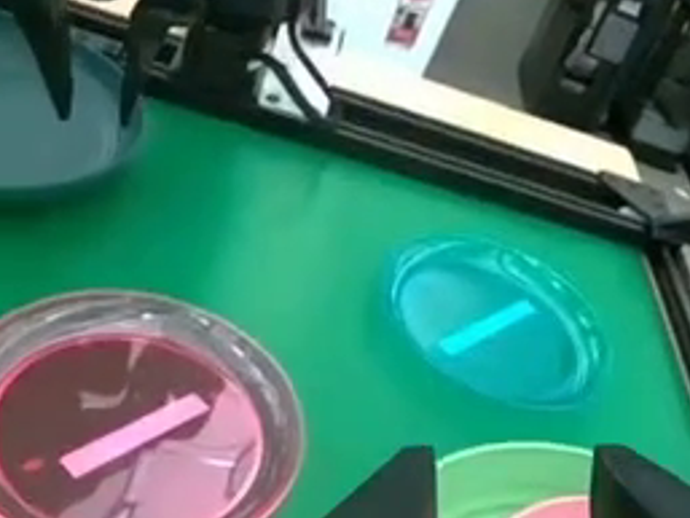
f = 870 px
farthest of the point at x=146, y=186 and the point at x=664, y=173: the point at x=664, y=173
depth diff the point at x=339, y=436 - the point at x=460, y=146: -258 mm
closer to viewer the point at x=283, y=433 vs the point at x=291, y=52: the point at x=283, y=433
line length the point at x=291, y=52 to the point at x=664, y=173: 2510 mm
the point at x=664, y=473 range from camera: 91 mm
